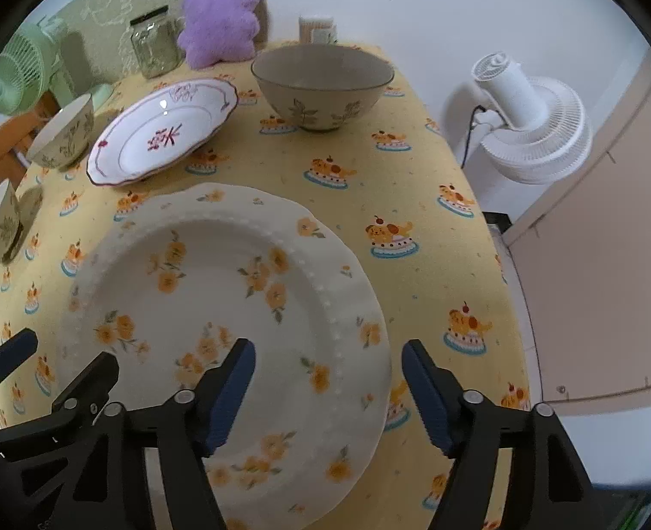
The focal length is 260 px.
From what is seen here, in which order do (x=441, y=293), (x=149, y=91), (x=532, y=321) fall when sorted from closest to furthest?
(x=441, y=293)
(x=149, y=91)
(x=532, y=321)

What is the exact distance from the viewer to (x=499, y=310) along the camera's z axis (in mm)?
172

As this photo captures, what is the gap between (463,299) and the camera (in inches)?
6.84

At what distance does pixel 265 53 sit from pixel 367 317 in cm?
25.2

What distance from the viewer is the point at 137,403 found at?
11.3 centimetres

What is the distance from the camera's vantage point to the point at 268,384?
125 millimetres

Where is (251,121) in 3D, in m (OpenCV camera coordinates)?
(-0.078, -0.152, 0.242)

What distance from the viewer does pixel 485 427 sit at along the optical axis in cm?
5.6

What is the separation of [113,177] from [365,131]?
0.253 m

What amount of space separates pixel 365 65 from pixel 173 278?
0.254 meters

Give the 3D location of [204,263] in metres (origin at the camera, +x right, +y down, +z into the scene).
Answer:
(-0.073, -0.001, 0.149)

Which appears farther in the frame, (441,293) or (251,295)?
(441,293)

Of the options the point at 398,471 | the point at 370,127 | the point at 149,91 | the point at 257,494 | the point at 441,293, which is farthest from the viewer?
the point at 149,91

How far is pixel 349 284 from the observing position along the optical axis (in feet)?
0.421

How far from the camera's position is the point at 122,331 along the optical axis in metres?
0.127

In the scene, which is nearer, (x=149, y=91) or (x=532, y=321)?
(x=149, y=91)

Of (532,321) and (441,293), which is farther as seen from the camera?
(532,321)

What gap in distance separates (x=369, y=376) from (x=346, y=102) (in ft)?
0.607

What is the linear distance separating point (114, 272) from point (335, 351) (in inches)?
5.61

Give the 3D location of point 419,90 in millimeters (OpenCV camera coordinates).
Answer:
(222, -418, 503)

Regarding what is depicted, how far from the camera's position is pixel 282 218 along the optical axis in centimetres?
14.3

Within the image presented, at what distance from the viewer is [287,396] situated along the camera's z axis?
0.120 meters

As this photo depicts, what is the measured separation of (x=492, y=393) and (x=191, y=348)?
202 mm
